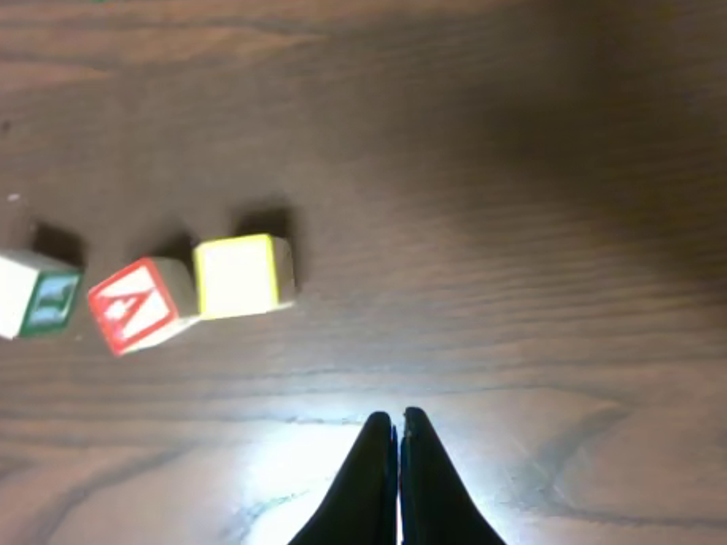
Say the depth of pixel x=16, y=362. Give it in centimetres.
25.4 cm.
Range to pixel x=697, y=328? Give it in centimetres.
21.1 cm.
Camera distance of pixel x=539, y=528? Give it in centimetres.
21.9 cm.
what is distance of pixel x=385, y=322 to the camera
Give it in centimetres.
22.9 cm.
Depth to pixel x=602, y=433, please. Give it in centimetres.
21.6 cm.
